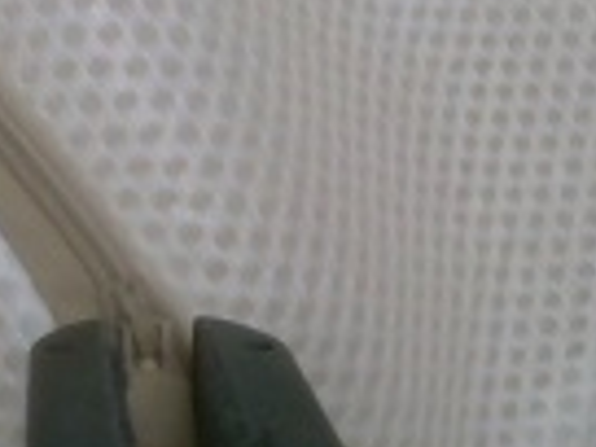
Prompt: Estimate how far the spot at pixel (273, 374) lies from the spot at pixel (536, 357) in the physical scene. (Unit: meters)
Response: roughly 0.064 meters

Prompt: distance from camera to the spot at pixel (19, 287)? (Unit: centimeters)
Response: roughly 9.4 centimeters

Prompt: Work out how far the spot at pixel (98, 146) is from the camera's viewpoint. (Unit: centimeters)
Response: roughly 10.8 centimeters

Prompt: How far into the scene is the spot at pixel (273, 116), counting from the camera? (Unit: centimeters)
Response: roughly 12.4 centimeters

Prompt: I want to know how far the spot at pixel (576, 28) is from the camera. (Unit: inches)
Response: roughly 6.6 inches

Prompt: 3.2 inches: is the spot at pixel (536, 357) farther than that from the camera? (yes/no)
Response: yes

